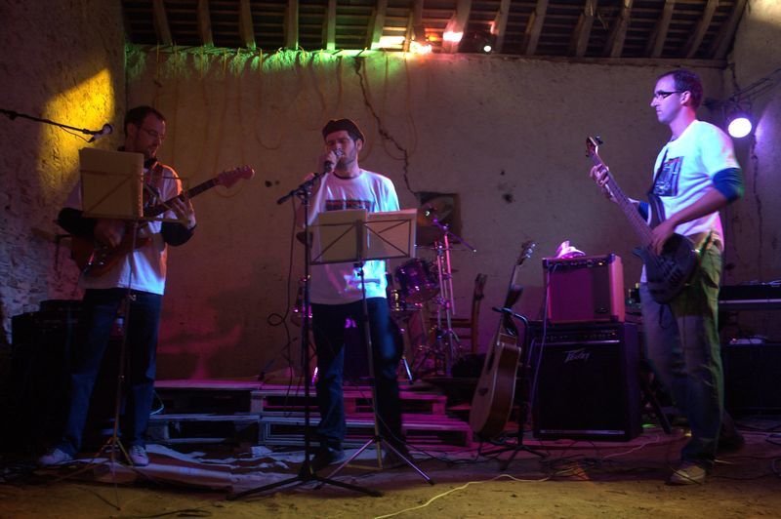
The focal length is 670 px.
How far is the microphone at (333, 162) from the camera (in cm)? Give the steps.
Edge pixels: (340, 148), (325, 171)
Physical size across the line of sight ≈ 15.7 cm
Size in pixels = √((340 - 325)² + (171 - 148)²) = 27 px
Depth = focal length × physical size / size in pixels = 670 × 15.7 / 27 = 389.6 cm
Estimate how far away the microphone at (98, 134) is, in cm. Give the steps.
Edge pixels: (87, 140), (113, 128)
Physical size across the line of sight ≈ 17.8 cm
Size in pixels = √((113 - 87)² + (140 - 128)²) = 29 px
Depth = focal length × physical size / size in pixels = 670 × 17.8 / 29 = 411.2 cm
